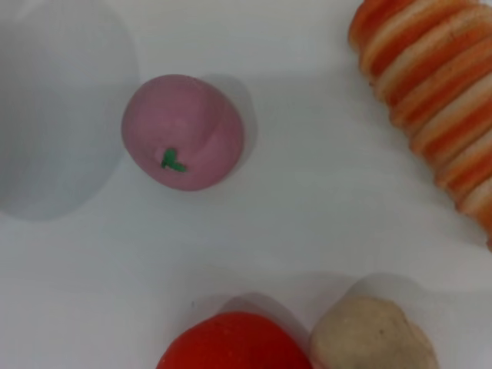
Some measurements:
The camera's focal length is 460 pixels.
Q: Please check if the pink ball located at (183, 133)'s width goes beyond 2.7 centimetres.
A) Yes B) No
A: A
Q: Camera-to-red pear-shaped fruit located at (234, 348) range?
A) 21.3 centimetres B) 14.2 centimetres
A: A
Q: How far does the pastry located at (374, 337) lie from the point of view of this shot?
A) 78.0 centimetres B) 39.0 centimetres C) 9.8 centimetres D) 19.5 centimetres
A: D
